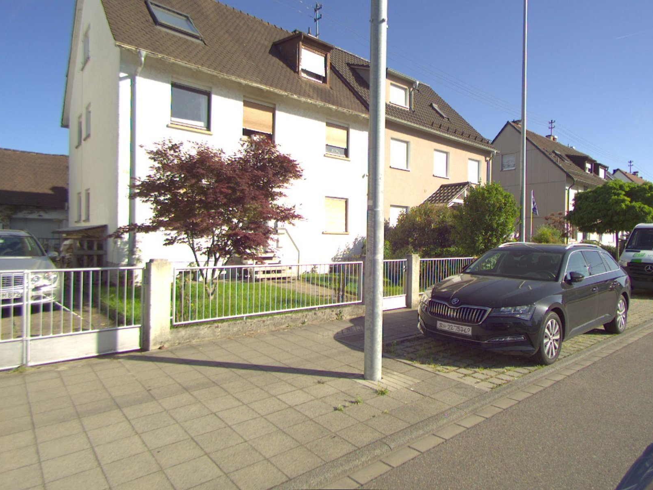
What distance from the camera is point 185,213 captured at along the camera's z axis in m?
7.85

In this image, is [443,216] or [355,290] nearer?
[355,290]

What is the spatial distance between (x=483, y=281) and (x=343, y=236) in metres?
10.1

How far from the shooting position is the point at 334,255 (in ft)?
49.5

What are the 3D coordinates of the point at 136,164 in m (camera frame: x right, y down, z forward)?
(-4.94, -2.00, 10.68)

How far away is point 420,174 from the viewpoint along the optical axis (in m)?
17.9

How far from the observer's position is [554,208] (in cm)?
2932

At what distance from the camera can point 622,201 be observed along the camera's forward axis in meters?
19.4

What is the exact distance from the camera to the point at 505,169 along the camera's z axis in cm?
3226

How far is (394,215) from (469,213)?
19.9ft

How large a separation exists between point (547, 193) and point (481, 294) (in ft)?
95.1

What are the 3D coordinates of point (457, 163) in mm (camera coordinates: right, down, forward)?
(6427, -3831, 19600)

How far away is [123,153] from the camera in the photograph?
34.8 feet

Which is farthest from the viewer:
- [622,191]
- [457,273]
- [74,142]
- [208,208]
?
[622,191]

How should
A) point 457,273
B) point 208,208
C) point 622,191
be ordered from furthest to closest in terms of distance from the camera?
point 622,191 → point 208,208 → point 457,273

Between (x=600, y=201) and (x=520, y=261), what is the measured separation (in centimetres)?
1830

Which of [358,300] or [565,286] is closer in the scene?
[565,286]

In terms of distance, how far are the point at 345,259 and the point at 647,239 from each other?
33.9ft

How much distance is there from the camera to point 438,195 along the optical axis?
17833 millimetres

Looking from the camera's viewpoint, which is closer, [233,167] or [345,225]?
[233,167]

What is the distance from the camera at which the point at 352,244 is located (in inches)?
617

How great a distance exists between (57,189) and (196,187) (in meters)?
18.8

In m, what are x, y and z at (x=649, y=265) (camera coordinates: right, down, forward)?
(9.42, 0.57, 11.50)
